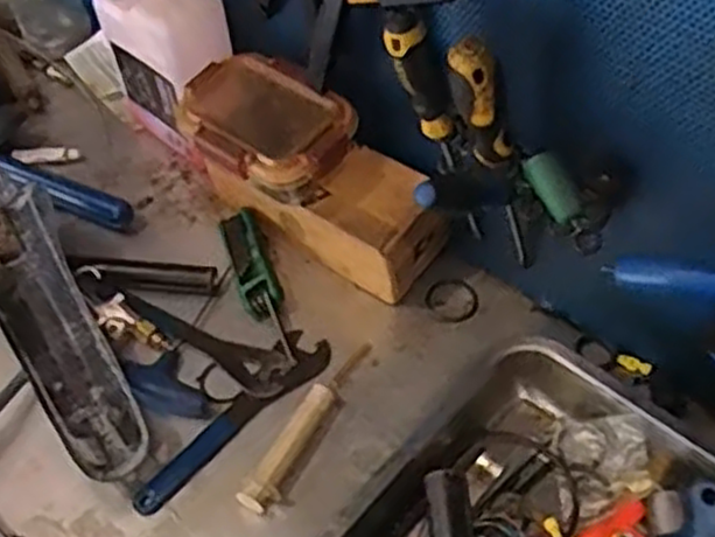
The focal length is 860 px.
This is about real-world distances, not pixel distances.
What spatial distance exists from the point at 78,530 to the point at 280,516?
147 mm

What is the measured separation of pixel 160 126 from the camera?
2.786 feet

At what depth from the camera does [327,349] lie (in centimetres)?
71.3

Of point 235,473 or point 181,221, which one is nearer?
point 235,473

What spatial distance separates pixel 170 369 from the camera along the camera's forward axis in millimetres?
698

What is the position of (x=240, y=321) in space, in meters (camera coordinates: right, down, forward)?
(-0.100, 0.045, 0.729)

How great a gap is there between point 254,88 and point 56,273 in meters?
0.233

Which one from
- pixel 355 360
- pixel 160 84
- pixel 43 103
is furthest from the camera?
pixel 43 103

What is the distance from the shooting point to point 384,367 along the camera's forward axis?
27.72 inches

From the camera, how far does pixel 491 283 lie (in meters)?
0.746

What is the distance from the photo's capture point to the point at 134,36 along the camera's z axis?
2.468 feet

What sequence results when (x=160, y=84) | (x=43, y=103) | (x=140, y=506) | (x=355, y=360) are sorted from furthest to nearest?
(x=43, y=103), (x=160, y=84), (x=355, y=360), (x=140, y=506)

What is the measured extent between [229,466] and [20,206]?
1.011ft

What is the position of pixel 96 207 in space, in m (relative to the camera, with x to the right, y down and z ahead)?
(-0.242, -0.057, 0.786)

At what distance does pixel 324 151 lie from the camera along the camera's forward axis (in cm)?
66.2

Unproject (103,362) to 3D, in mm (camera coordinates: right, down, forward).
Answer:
(-203, 75, 678)

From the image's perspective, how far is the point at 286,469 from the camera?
0.636 metres

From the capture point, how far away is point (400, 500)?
555 mm

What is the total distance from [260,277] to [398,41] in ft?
0.884

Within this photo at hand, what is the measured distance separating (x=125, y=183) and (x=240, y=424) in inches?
12.13

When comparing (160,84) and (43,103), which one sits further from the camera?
(43,103)

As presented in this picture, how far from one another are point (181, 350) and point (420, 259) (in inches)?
8.42

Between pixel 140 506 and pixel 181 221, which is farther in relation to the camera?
pixel 181 221
